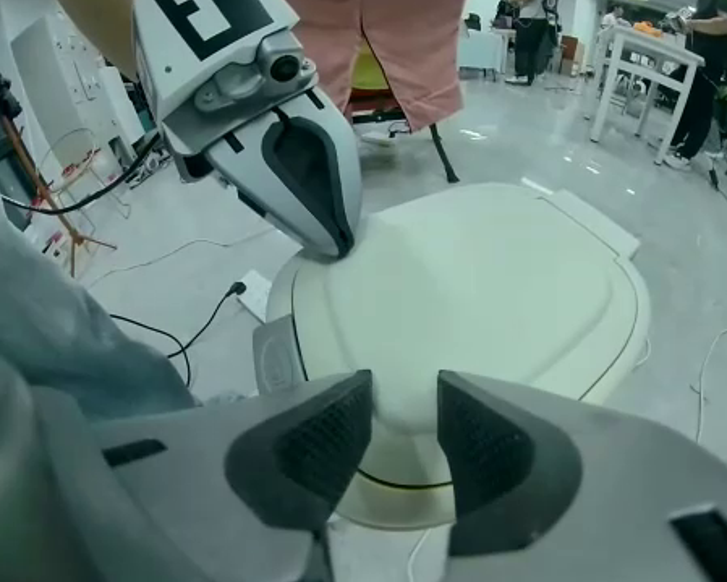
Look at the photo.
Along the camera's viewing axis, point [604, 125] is 118.4 centimeters out.
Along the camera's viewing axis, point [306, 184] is 17.5 centimeters out.
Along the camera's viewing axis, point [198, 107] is 10.5 centimeters out.
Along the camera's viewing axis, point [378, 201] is 93.6 centimeters out.
